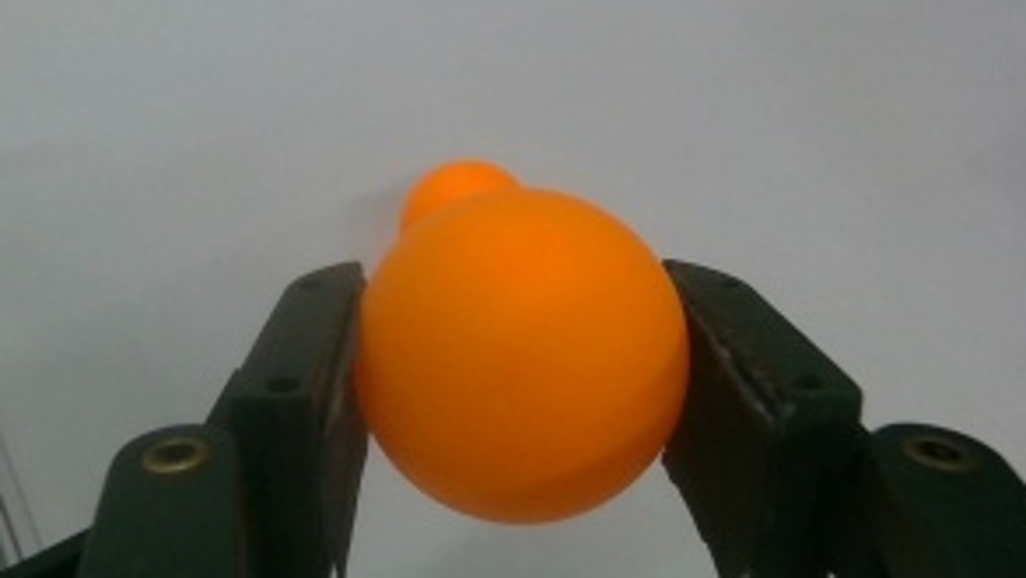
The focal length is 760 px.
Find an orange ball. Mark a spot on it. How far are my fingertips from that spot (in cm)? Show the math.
Where the fingertips would meet: at (507, 320), depth: about 11.2 cm
Orange ball: at (523, 359), depth: about 6.9 cm
Ahead = object depth - fingertip depth = 6.9 - 11.2 = -4.3 cm
Right of the fingertips: about -0.3 cm
Down from the fingertips: about 0.1 cm
Distance = sqrt(ahead^2 + right^2 + down^2) = sqrt((-4.3)^2 + (-0.3)^2 + 0.1^2) = 4.3 cm
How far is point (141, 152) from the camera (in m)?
0.23
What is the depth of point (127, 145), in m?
0.23
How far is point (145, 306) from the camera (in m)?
0.20
